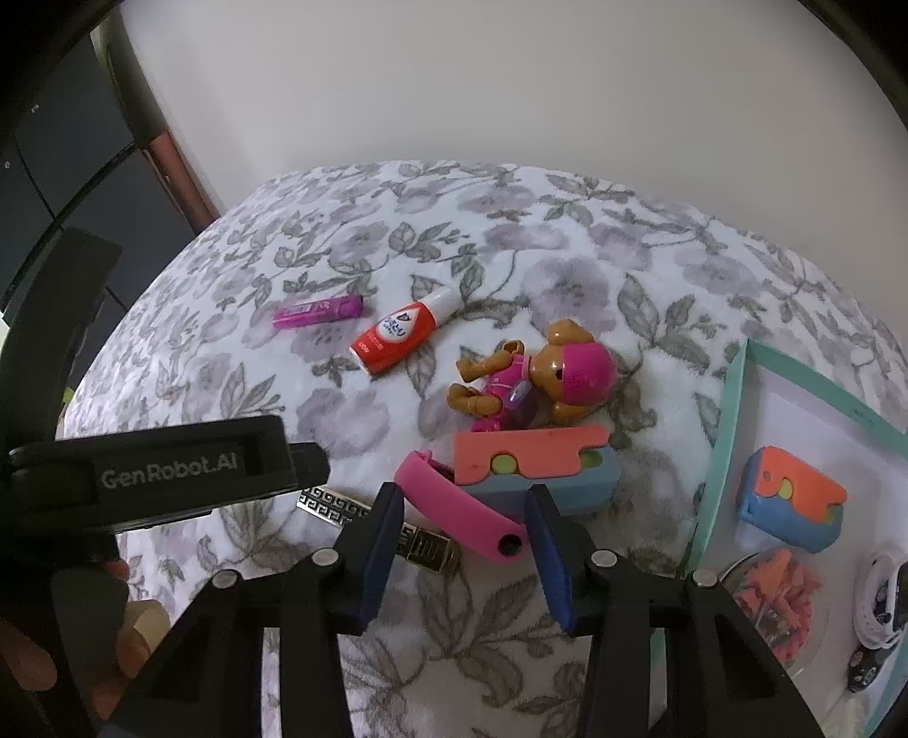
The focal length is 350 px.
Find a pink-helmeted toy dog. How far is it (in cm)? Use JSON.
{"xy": [575, 370], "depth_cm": 15.0}
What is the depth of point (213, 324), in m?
0.30
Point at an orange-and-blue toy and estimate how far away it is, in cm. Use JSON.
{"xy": [575, 462], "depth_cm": 13.5}
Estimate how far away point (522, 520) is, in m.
0.13
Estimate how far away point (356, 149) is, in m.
0.46
